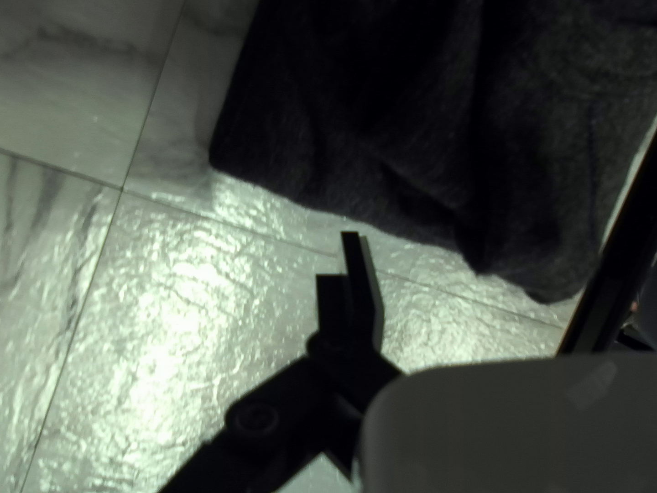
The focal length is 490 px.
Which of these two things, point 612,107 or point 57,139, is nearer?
point 57,139

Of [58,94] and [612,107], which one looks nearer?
[58,94]

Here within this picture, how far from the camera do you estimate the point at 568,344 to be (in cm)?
38.7

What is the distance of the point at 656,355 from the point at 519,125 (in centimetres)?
10.1

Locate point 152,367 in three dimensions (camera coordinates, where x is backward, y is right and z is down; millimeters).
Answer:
(-181, -67, 46)

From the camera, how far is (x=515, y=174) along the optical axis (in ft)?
0.546

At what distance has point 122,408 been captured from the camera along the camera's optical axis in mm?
178

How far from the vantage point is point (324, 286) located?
129 millimetres

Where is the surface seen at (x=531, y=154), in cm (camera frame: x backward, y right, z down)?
(-16.7, 6.7, -3.0)

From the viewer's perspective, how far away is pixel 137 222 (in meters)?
0.163

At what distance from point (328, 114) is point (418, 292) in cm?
12.4

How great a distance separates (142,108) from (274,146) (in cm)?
4.4

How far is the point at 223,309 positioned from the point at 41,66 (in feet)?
0.338

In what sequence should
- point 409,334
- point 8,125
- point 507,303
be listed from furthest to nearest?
point 507,303 > point 409,334 > point 8,125

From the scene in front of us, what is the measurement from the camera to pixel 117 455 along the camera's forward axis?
182 millimetres

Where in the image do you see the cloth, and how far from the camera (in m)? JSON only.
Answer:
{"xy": [439, 123], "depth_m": 0.153}

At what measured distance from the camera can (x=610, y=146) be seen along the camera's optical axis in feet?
0.596

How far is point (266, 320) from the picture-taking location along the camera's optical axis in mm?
206
